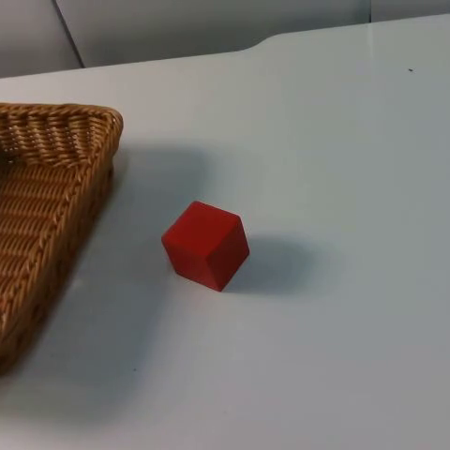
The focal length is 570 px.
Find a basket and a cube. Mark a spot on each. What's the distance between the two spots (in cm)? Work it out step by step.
Basket: pixel (43, 187), depth ~ 59.3 cm
Cube: pixel (205, 245), depth ~ 46.8 cm
Gap in the image plane ~ 19.5 cm
Depth gap = 59.3 - 46.8 = 12.5 cm
Distance = sqrt(gap in the image plane**2 + depth gap**2) = sqrt(19.5**2 + 12.5**2) = 23.2 cm
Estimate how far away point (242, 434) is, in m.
0.414
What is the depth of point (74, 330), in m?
0.488
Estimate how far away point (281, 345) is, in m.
0.457
